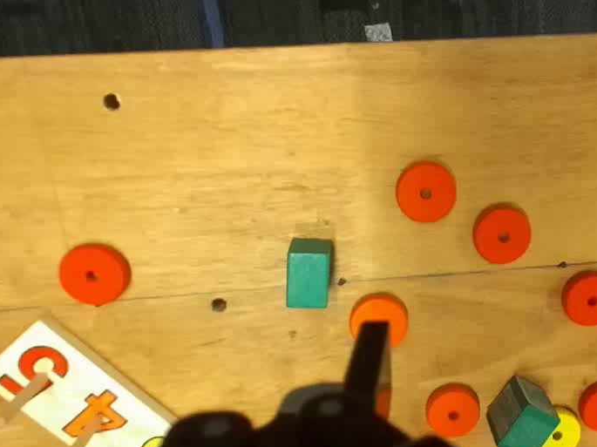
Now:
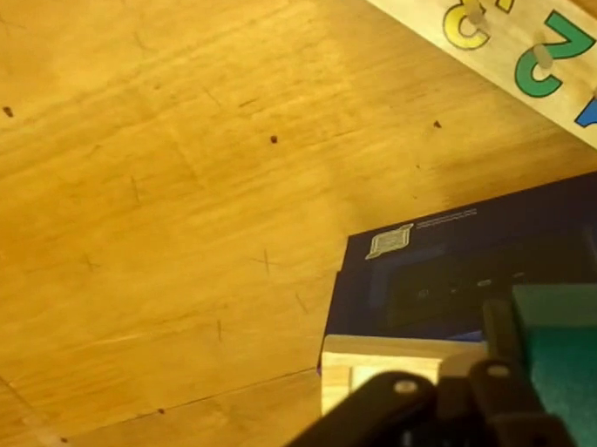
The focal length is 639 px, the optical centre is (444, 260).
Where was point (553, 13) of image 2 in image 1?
out of view
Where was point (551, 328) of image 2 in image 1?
moved
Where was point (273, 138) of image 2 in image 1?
out of view
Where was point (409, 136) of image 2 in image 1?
out of view
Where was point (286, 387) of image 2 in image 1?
out of view
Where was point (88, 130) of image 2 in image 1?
out of view
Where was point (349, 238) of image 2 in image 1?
out of view
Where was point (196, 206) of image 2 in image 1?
out of view
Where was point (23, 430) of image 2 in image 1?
out of view
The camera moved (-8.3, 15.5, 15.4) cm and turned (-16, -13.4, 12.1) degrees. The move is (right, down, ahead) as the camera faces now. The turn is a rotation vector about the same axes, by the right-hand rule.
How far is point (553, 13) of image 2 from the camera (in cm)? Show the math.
In image 1: out of view, so can't triangulate
Depth: about 31.4 cm
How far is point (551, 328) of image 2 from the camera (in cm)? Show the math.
In image 1: it moved, so can't triangulate
Depth: about 14.3 cm
